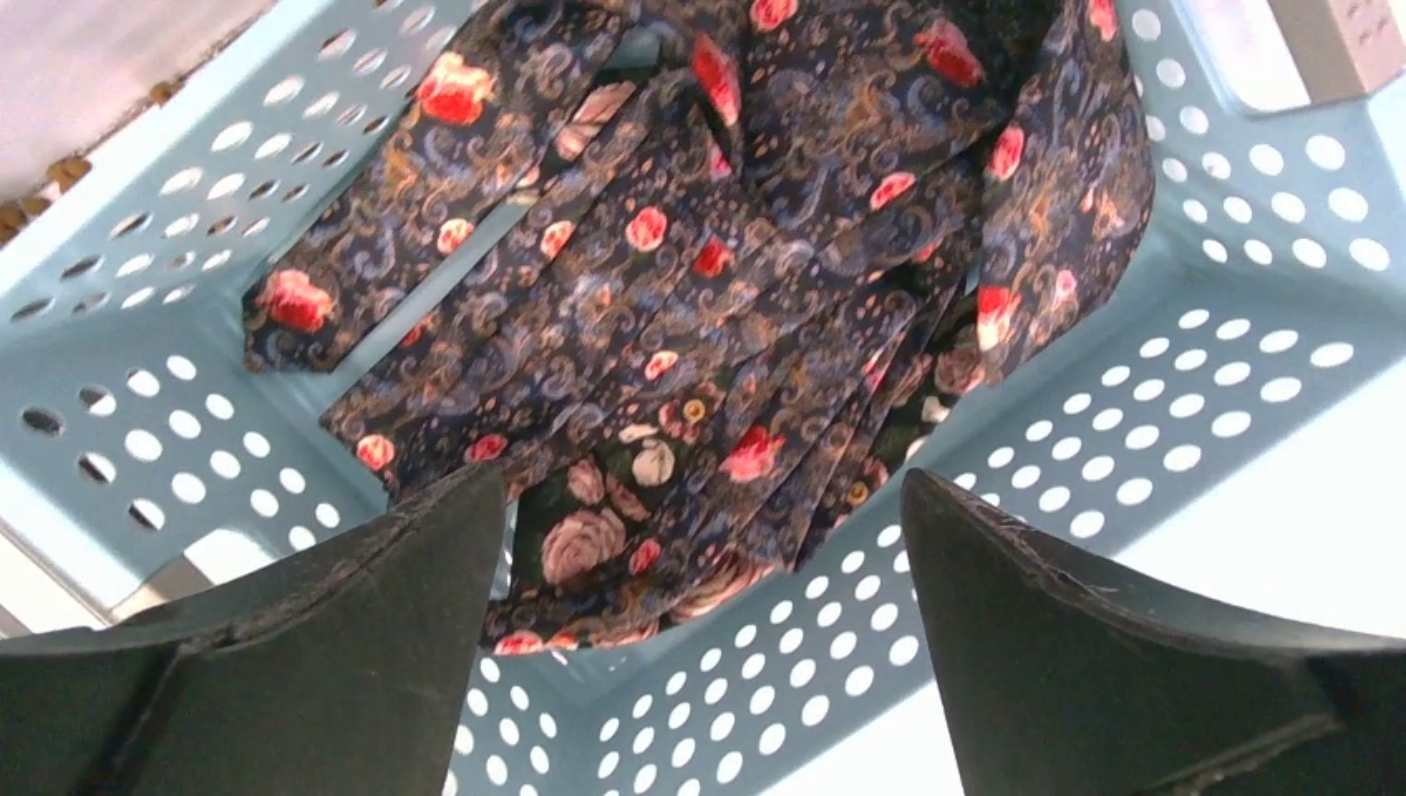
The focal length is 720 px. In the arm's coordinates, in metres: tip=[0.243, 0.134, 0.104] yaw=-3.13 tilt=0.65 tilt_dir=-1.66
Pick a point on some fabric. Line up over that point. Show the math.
Fabric: at (710, 344)
Going straight down, the gripper lands at: (680, 397)
Gap right in the image ≈ 0.009 m
Gap up in the image ≈ 0.018 m
Image right, in the arm's axes = (cos(yaw), sin(yaw)) = (cos(-3.13), sin(-3.13)) = (-1.000, -0.012)
Image up, in the arm's axes = (-sin(yaw), cos(yaw)) = (0.012, -1.000)
Move = gap right × image right + gap up × image up = 0.009 × (-1.000, -0.012) + 0.018 × (0.012, -1.000) = (-0.009, -0.018) m
Target = tip + move = (0.243, 0.134) + (-0.009, -0.018) = (0.234, 0.116) m
Length of the move = √((-0.009)² + (-0.018)²) = 0.02012 m
Lined up before the move (within 0.02 m)? 0.02012 ≥ 0.02, so no
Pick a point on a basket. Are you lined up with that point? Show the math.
Basket: at (178, 476)
Going straight down, the gripper lands at: (680, 397)
Gap right in the image ≈ -0.130 m
Gap up in the image ≈ -0.008 m
Image right, in the arm's axes = (cos(yaw), sin(yaw)) = (cos(-3.13), sin(-3.13)) = (-1.000, -0.012)
Image up, in the arm's axes = (-sin(yaw), cos(yaw)) = (0.012, -1.000)
Move = gap right × image right + gap up × image up = -0.130 × (-1.000, -0.012) + (-0.008) × (0.012, -1.000) = (0.130, 0.010) m
Target = tip + move = (0.243, 0.134) + (0.130, 0.010) = (0.373, 0.144) m
Length of the move = √(0.130² + 0.010²) = 0.130 m
Lined up (within 0.02 m)? 0.130 ≥ 0.02, so no
